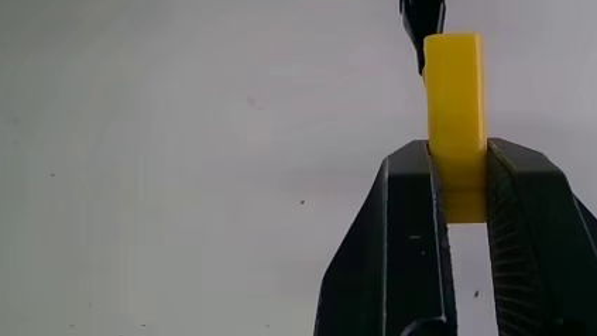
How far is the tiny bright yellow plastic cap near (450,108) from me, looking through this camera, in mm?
Approximately 96 mm.

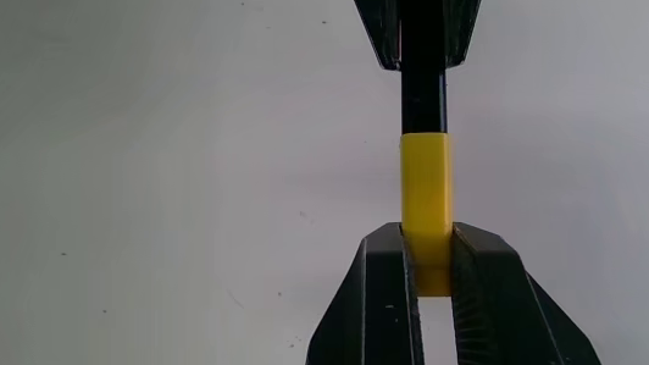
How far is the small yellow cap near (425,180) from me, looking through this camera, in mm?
Approximately 94 mm.

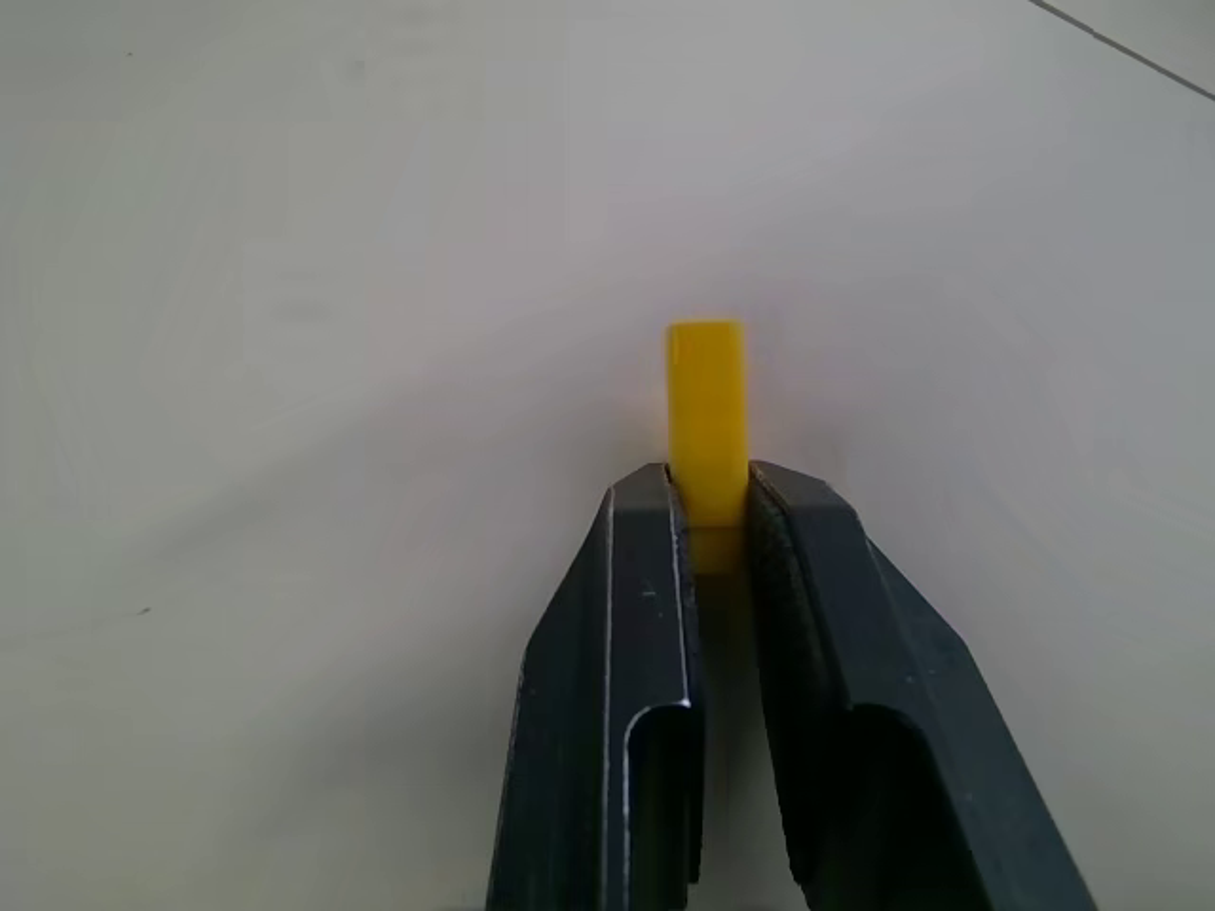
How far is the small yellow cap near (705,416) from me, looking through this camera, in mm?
Approximately 91 mm.

